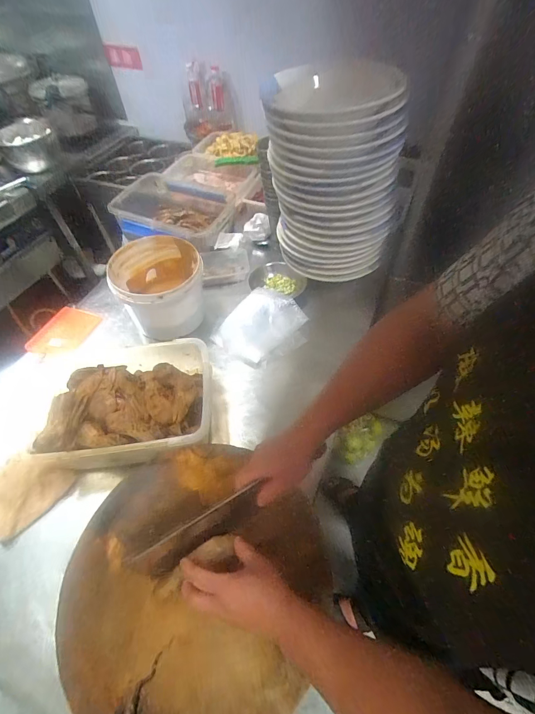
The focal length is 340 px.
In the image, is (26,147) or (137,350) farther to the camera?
(26,147)

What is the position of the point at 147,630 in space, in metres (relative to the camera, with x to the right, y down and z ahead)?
(-0.169, 0.385, 0.472)

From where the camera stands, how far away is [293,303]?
906 mm

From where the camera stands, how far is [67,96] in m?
1.595

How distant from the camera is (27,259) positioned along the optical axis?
1.459m

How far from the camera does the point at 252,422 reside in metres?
0.739

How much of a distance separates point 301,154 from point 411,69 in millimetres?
236

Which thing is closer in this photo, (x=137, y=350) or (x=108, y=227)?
(x=137, y=350)

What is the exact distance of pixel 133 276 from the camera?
872 mm

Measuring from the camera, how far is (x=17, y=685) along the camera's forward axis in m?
0.505

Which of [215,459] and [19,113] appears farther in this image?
[19,113]

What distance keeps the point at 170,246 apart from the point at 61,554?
2.320 ft

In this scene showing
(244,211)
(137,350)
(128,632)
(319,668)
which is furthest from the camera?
(244,211)

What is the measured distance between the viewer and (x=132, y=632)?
47.0 cm

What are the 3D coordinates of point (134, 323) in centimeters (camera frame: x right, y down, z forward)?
(-35.6, -9.0, 89.9)

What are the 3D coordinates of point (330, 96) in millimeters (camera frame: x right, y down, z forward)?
(150, -617, 800)

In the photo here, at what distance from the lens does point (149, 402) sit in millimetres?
701

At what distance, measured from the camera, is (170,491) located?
597 mm

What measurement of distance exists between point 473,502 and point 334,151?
636mm

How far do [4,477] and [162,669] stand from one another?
45.0cm

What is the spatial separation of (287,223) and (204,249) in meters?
0.293

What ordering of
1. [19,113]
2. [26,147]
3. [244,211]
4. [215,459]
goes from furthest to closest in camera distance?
[19,113] > [26,147] > [244,211] > [215,459]

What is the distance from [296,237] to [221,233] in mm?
319
